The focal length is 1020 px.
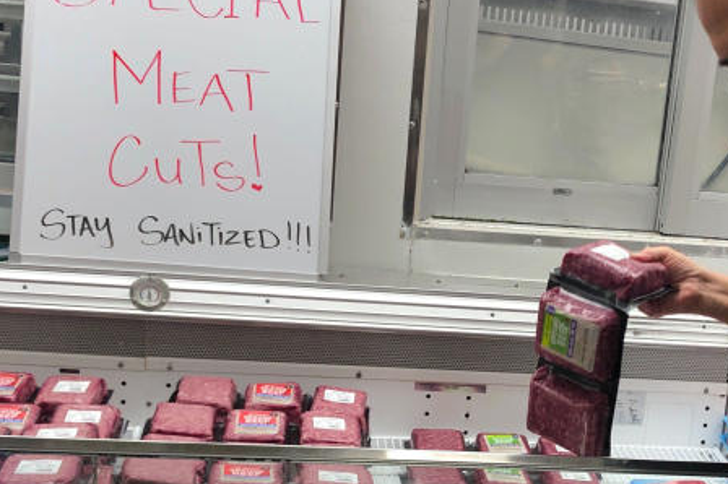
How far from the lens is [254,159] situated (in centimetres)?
237

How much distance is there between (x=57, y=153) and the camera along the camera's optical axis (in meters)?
2.34

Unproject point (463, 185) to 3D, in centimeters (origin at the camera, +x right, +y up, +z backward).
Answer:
(28, 15, -284)

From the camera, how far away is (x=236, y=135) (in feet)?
7.77

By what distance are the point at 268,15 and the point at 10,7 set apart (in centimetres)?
70

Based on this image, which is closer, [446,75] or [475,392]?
[475,392]

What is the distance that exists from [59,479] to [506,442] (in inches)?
34.8

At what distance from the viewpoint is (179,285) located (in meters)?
2.27

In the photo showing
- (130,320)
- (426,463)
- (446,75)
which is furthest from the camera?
(446,75)

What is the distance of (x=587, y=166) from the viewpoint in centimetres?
290

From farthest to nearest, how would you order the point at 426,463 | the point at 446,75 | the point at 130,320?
the point at 446,75, the point at 130,320, the point at 426,463

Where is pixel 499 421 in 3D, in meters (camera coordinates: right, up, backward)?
(0.32, -0.42, -2.37)

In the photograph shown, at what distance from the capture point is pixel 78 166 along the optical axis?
235 cm

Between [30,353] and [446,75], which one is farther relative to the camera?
[446,75]

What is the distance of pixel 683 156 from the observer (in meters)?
2.83

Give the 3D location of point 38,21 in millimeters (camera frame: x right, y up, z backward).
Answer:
(-703, 476, -2348)

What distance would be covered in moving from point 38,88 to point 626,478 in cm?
151

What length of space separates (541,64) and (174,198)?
1.12 m

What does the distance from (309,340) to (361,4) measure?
89 cm

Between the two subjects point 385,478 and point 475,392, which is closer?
point 385,478

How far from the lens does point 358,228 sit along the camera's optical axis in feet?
9.02

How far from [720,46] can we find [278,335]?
4.34 ft

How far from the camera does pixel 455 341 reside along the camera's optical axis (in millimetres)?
2348
